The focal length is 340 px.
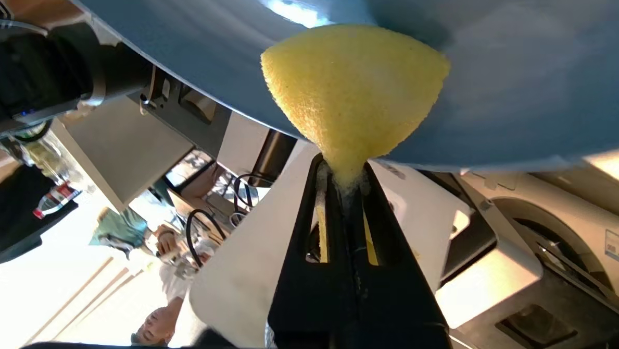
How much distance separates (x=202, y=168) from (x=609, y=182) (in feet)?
6.179

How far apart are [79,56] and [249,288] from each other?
307 millimetres

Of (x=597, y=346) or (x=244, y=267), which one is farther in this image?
(x=597, y=346)

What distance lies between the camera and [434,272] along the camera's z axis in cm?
27.7

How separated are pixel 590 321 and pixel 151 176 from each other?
1.617m

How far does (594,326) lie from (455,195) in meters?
0.185

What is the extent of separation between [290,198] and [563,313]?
315 millimetres

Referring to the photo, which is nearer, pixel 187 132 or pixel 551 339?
pixel 551 339

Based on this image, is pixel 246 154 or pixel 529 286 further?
pixel 246 154

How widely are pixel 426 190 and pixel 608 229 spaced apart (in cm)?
105.3

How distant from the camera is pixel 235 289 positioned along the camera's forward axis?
180 millimetres

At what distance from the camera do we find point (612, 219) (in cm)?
103.2

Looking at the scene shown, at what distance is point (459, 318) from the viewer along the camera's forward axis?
15.75 inches

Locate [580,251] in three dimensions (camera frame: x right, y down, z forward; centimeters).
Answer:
(76.3, 21.8, 93.9)

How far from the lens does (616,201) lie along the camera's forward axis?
40.48 inches

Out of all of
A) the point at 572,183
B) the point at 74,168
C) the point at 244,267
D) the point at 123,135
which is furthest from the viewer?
the point at 123,135

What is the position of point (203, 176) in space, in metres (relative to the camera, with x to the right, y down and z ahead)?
(-0.642, 0.013, 2.023)

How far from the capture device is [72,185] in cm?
140.1

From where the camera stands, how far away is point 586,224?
3.328 ft

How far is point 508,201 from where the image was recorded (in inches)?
39.40

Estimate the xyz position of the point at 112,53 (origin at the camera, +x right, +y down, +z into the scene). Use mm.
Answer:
(-212, -129, 356)

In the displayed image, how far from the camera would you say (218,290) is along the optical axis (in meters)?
0.176

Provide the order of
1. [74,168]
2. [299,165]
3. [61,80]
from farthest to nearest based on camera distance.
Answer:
[74,168] > [61,80] > [299,165]
